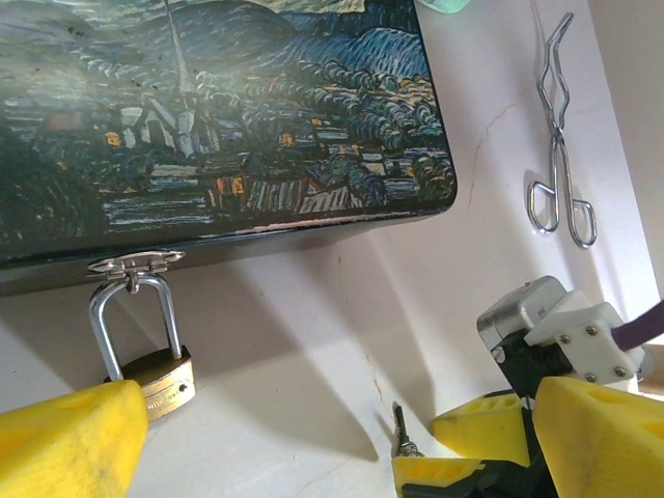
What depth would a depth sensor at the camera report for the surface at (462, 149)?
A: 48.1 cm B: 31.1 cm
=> B
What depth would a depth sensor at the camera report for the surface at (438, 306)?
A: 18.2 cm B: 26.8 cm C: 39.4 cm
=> B
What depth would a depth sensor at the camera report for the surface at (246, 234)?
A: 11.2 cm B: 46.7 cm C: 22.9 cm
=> A
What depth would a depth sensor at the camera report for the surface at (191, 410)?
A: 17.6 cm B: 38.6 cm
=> A
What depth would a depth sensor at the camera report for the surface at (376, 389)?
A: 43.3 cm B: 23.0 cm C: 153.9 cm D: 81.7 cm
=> B
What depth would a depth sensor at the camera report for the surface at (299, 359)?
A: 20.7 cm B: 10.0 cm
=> A
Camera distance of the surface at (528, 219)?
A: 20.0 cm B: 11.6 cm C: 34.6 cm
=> C
